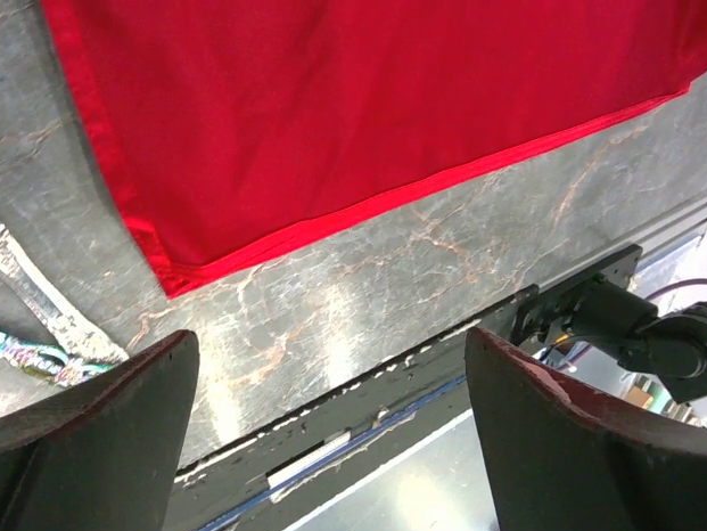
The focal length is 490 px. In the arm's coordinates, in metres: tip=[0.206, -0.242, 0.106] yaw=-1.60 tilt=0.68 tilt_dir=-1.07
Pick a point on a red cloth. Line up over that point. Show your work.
Red cloth: at (286, 114)
Spot straight below the gripper: (206, 223)
Offset right in the image ≈ 0.042 m
Offset up in the image ≈ 0.041 m
Image right, in the arm's axes = (cos(yaw), sin(yaw)) = (cos(-1.60), sin(-1.60)) = (-0.029, -1.000)
Image up, in the arm's axes = (-sin(yaw), cos(yaw)) = (1.000, -0.029)
Move = offset right × image right + offset up × image up = 0.042 × (-0.029, -1.000) + 0.041 × (1.000, -0.029) = (0.040, -0.043) m
Goal = tip + move = (0.206, -0.242) + (0.040, -0.043) = (0.246, -0.285) m
Distance to move = √(0.040² + (-0.043)²) = 0.059 m
Lined up already (within 0.02 m)? 0.059 ≥ 0.02, so no
